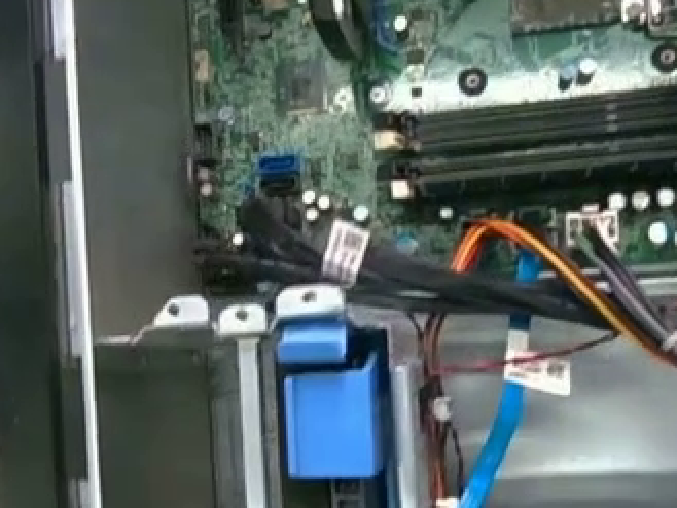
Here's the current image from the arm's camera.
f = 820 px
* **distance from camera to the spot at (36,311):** 200 millimeters
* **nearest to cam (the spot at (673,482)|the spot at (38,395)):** The spot at (38,395)
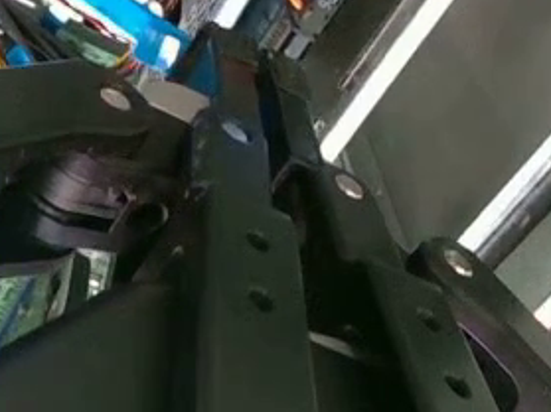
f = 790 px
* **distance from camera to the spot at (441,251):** 126 millimeters
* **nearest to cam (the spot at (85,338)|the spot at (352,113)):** The spot at (85,338)
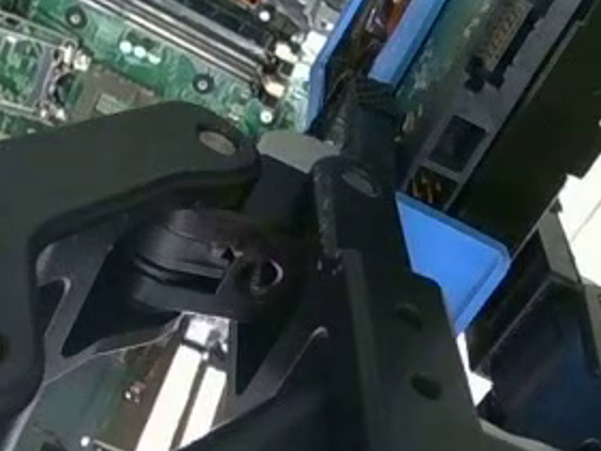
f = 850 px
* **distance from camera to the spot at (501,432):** 85 millimeters
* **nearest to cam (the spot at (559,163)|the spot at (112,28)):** The spot at (559,163)
